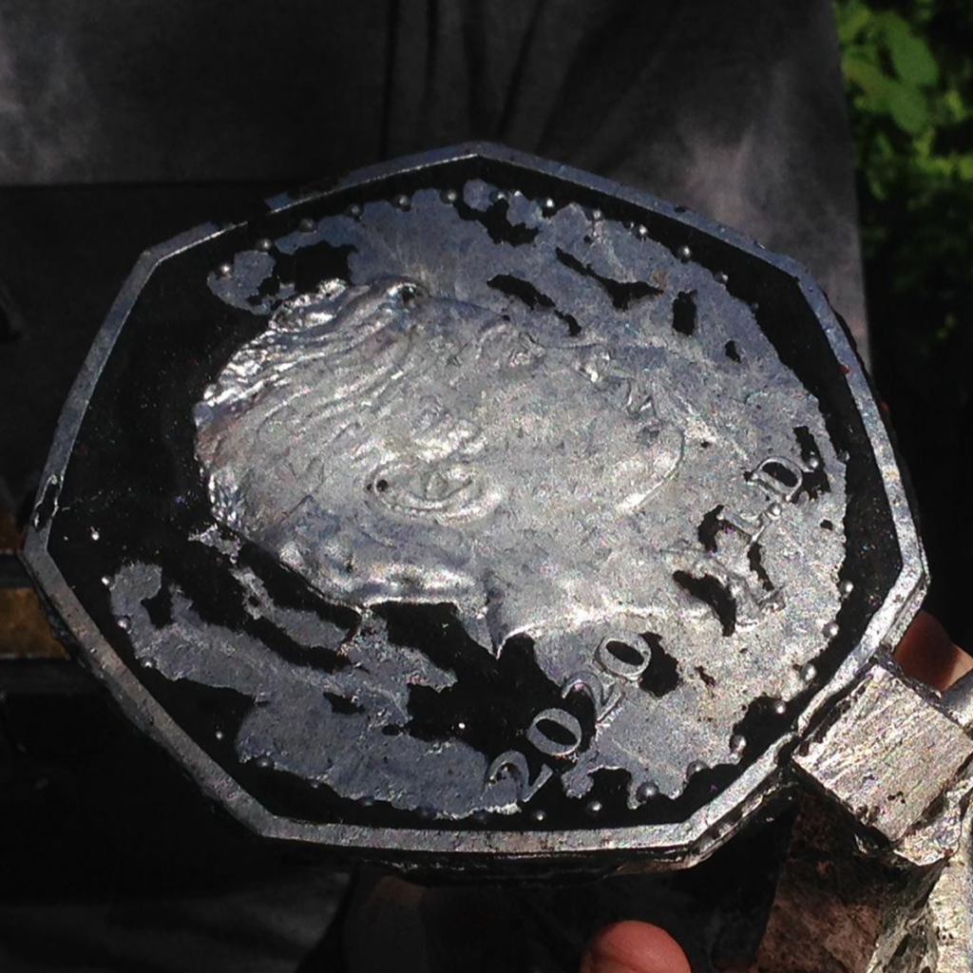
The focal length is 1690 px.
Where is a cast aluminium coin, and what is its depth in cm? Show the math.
Pixel: (477, 514)
Endpoints: (47, 480), (920, 555)
Size in pixels = √((920 - 47)² + (555 - 480)²) = 876 px
Physical size ≈ 14.8 cm
Depth = focal length × physical size / size in pixels = 1690 × 14.8 / 876 = 28.6 cm
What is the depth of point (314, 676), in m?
0.271
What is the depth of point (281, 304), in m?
0.307
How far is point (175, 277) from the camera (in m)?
0.308
